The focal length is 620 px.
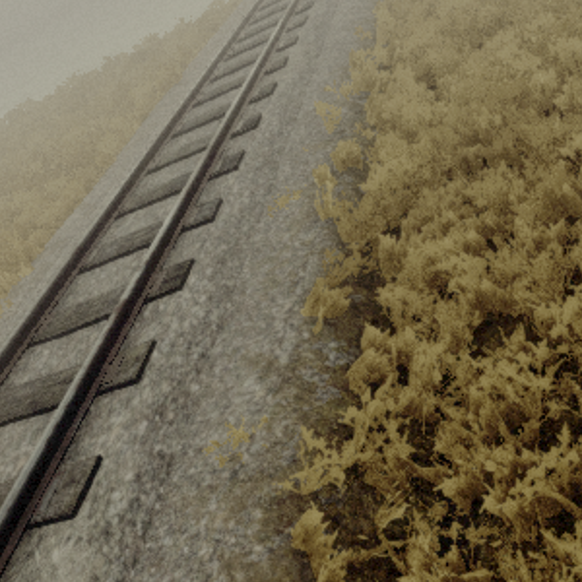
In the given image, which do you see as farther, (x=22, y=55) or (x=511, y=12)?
(x=22, y=55)

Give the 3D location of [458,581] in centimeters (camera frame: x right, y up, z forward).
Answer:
(98, -166, 357)

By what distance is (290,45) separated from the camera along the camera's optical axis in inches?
479

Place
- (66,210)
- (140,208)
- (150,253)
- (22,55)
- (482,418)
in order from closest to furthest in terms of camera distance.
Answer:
(482,418) < (150,253) < (140,208) < (66,210) < (22,55)

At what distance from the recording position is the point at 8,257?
1061cm

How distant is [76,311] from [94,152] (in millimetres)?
8341

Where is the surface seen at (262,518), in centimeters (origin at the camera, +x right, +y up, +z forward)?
(-13, -144, 420)

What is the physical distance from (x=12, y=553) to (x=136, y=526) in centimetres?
91

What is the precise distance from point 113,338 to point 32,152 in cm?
1284

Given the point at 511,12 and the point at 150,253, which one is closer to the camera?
the point at 150,253

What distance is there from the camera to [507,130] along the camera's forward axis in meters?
5.71

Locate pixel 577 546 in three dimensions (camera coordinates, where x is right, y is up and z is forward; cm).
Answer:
(138, -123, 285)

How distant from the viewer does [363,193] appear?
23.2 feet

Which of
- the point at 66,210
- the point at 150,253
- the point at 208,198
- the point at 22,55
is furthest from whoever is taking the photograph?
the point at 22,55

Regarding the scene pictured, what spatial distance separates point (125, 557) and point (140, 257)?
4110 mm

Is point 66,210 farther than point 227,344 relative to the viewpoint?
Yes

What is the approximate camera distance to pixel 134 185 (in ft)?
32.7

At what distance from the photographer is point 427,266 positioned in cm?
536

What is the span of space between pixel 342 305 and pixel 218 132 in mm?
4898

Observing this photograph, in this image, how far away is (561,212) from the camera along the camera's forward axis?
5.27 m

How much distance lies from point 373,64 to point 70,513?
24.0 ft

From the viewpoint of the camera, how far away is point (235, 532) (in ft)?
13.8
